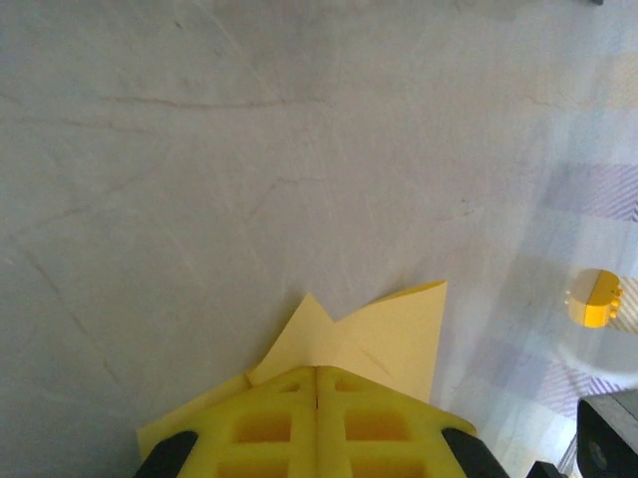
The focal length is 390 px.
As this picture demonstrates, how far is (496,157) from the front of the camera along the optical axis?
0.496ft

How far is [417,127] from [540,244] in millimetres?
160

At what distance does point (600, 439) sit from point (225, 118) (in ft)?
0.576

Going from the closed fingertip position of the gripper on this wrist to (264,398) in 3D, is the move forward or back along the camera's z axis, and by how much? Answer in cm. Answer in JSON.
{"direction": "back", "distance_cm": 1.9}

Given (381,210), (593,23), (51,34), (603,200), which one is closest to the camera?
(51,34)

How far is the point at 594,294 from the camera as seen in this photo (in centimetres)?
41.5

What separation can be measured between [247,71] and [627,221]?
641 mm

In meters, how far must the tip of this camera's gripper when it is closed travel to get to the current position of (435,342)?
0.064

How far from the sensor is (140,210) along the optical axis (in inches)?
2.28

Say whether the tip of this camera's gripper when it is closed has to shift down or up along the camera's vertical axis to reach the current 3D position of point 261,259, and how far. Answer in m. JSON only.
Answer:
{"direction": "up", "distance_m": 0.031}

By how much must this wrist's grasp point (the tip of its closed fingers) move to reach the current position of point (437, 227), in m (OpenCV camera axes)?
(0.039, -0.039, 0.034)

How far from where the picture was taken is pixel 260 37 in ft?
0.218

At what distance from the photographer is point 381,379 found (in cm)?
11.8

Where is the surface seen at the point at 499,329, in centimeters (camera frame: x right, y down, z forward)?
(9.6, 4.6, 20.0)

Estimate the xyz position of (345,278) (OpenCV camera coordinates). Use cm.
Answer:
(0.8, 0.9, 9.7)

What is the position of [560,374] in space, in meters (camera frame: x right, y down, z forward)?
(0.241, 0.131, 0.377)

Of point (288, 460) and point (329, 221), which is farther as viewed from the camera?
point (329, 221)

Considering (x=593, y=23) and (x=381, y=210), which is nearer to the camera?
(x=381, y=210)

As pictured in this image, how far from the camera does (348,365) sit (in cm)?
10.3

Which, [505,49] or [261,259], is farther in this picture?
[505,49]

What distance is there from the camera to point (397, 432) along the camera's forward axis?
70mm

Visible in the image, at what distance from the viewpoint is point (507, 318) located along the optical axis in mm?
207

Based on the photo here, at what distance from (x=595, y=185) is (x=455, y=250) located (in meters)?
0.248

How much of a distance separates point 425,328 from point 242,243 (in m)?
0.082

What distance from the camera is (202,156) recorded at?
0.063 meters

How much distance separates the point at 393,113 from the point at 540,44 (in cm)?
11.0

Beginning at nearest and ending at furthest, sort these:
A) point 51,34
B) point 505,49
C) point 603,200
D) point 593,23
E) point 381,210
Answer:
point 51,34
point 381,210
point 505,49
point 593,23
point 603,200
